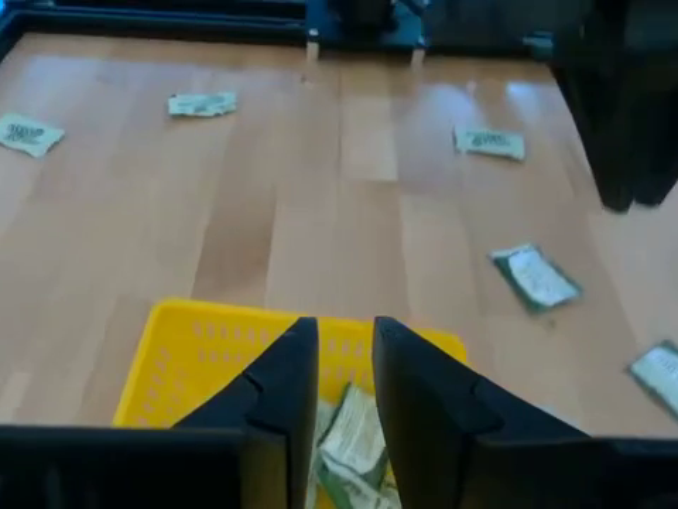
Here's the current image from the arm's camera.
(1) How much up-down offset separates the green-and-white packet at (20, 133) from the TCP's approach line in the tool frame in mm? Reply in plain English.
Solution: Relative to where the jaws point in the wrist view, the green-and-white packet at (20, 133) is 24 mm up.
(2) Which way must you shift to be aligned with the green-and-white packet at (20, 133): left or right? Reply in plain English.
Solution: To line up with the green-and-white packet at (20, 133), the gripper must shift left.
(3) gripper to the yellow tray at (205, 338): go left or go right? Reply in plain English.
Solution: For alignment with the yellow tray, the direction of travel is left.
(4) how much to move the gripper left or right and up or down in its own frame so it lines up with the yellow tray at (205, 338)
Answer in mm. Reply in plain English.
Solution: The in-plane displacement from the gripper axis to the yellow tray at (205, 338) amounts to 55 mm left and 67 mm down.
